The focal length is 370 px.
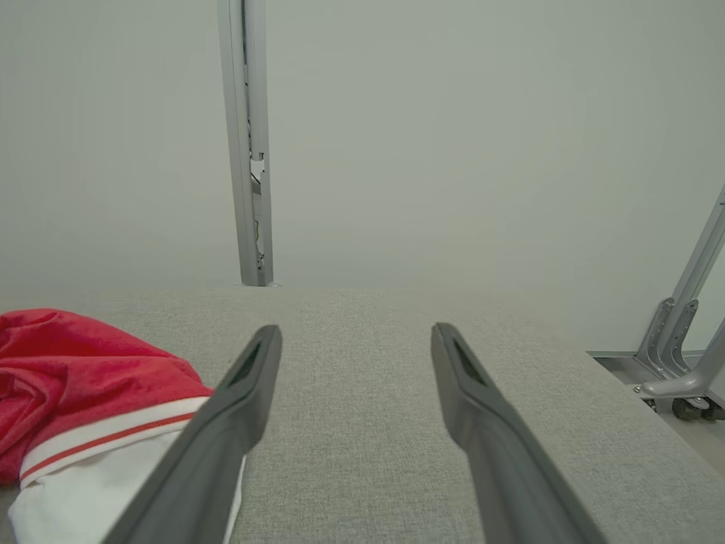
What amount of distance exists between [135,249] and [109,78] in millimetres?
299

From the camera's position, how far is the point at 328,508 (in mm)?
206

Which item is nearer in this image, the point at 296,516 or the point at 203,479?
the point at 203,479

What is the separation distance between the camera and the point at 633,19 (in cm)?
67.9

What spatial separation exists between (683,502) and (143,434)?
13.96 inches

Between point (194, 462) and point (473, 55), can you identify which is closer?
point (194, 462)

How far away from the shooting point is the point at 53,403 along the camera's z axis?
190mm

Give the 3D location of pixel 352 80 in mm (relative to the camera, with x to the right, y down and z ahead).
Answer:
(-19, -336, 678)

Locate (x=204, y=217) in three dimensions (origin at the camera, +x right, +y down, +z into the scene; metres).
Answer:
(-0.309, -0.106, 0.723)

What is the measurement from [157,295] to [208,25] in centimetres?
46.8

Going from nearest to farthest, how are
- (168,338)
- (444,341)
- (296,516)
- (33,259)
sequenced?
1. (444,341)
2. (296,516)
3. (168,338)
4. (33,259)

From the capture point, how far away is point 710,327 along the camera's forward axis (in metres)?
0.918

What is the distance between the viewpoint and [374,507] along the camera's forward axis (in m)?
0.210

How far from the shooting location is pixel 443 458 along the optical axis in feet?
0.816

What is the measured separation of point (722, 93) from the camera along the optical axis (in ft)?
2.413

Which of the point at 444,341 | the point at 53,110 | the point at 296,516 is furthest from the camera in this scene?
the point at 53,110

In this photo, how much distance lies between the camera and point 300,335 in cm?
37.1

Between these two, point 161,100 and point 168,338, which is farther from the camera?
point 161,100

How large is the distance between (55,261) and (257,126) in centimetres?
48.5

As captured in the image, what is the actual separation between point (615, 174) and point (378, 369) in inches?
28.95

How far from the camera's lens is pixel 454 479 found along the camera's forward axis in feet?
0.768

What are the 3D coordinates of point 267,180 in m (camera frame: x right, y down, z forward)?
(-0.184, -0.176, 0.726)

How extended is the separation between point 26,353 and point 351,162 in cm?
61.0
